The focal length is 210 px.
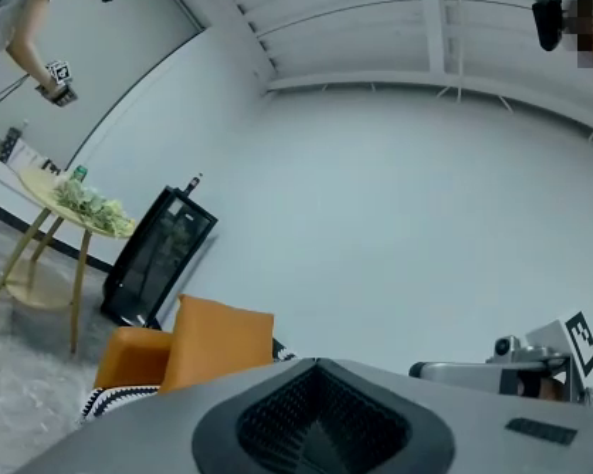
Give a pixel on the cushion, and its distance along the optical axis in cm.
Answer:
(219,341), 61.4 cm

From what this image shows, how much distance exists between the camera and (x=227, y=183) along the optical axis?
6.195ft

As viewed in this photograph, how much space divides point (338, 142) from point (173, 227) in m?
1.324

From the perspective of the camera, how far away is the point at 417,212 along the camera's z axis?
3.230ft

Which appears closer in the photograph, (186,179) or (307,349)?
(307,349)

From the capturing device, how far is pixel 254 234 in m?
1.415

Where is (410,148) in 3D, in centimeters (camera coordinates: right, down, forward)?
(70.7, -57.5, 120.0)

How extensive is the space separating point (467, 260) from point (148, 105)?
2.615 meters

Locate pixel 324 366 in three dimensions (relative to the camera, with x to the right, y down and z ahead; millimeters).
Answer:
(13, 63, 92)

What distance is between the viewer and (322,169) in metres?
1.433

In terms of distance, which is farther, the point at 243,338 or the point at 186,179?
the point at 186,179

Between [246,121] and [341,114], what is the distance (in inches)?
48.27

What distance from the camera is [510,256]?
0.677m

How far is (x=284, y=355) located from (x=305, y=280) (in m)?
0.387

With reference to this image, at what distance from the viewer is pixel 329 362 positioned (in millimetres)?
96

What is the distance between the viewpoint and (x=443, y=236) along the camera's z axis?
868mm

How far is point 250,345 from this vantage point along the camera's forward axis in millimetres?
660

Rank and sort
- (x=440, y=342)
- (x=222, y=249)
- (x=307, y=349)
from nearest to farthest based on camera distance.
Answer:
(x=440, y=342) → (x=307, y=349) → (x=222, y=249)
